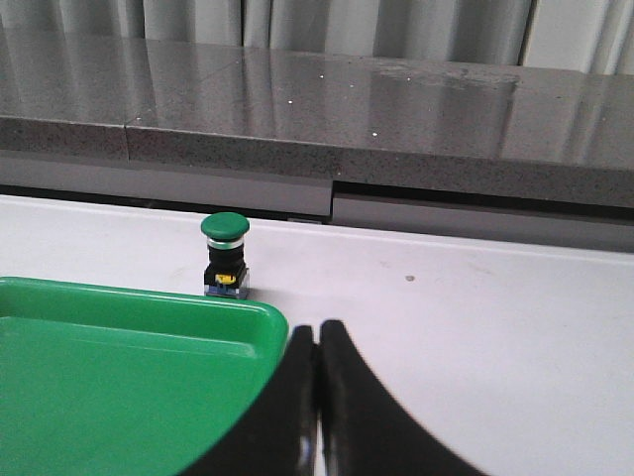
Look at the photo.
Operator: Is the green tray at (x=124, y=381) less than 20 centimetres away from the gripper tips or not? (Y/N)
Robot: N
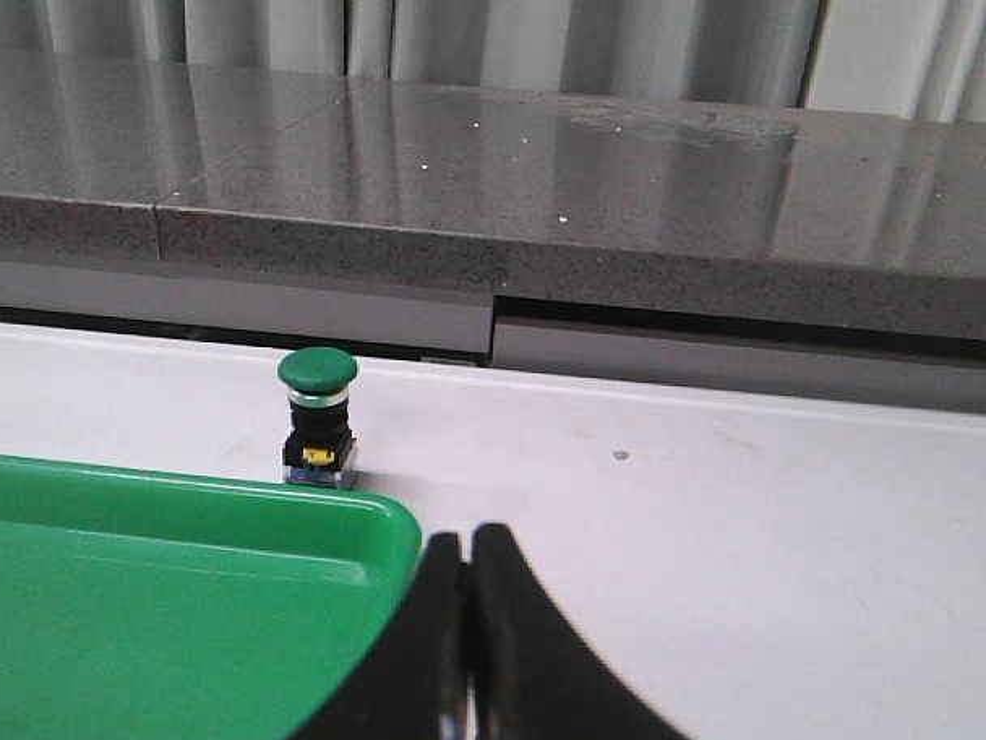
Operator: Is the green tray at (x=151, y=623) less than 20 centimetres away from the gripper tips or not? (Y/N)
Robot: N
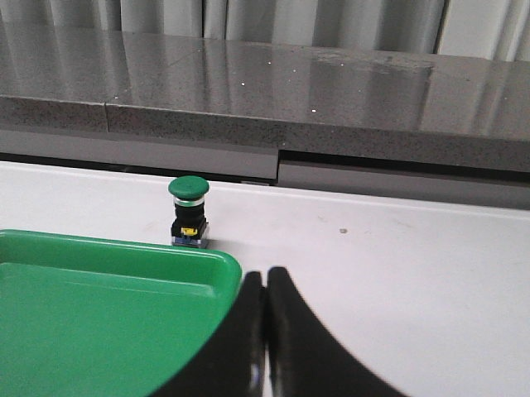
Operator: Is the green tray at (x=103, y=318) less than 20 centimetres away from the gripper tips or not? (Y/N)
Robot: N
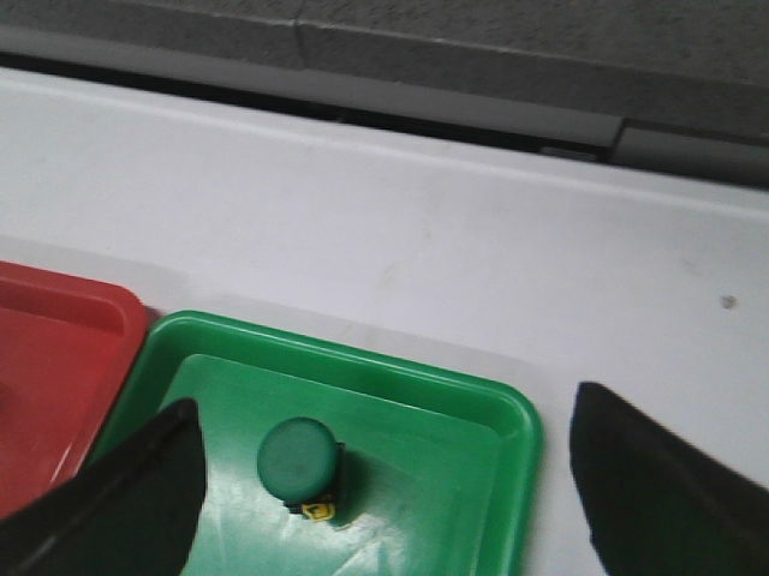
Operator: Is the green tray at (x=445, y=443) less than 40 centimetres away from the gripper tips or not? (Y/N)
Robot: Y
